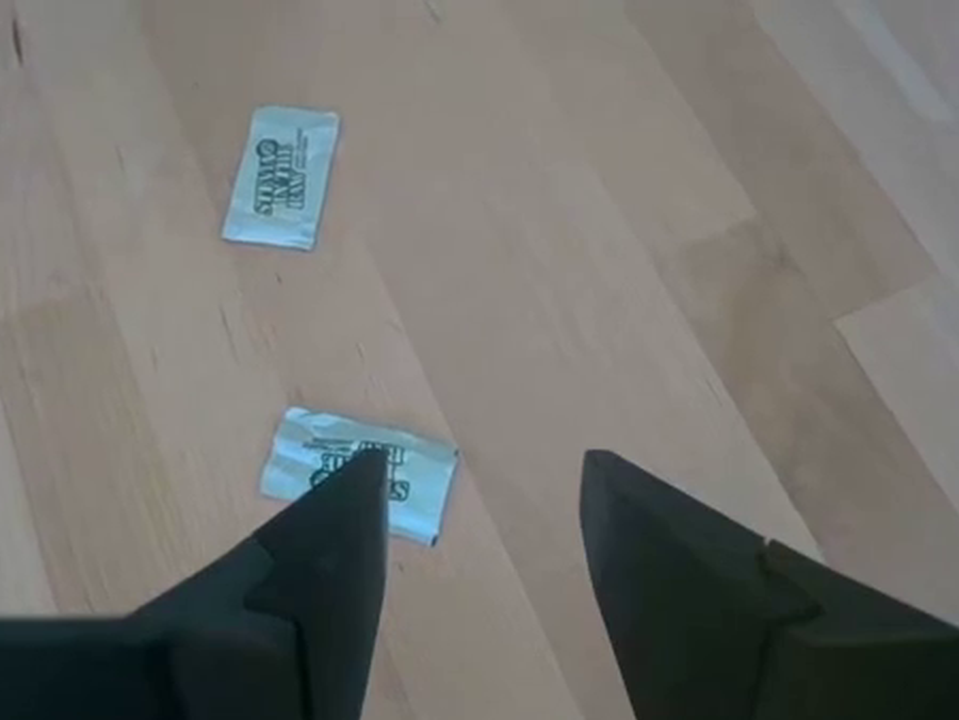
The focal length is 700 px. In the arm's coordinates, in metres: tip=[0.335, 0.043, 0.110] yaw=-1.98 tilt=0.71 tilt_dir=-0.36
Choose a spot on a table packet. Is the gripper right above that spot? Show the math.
Table packet: pixel (293, 137)
Going straight down, the gripper lands at: (461, 569)
Offset right in the image ≈ -0.063 m
Offset up in the image ≈ 0.166 m
Image right, in the arm's axes = (cos(yaw), sin(yaw)) = (cos(-1.98), sin(-1.98)) = (-0.398, -0.917)
Image up, in the arm's axes = (-sin(yaw), cos(yaw)) = (0.917, -0.398)
Move = offset right × image right + offset up × image up = -0.063 × (-0.398, -0.917) + 0.166 × (0.917, -0.398) = (0.177, -0.008) m
New position = tip + move = (0.335, 0.043) + (0.177, -0.008) = (0.512, 0.035) m
Distance to move = √(0.177² + (-0.008)²) = 0.177 m
Lined up (within 0.02 m)? 0.177 ≥ 0.02, so no
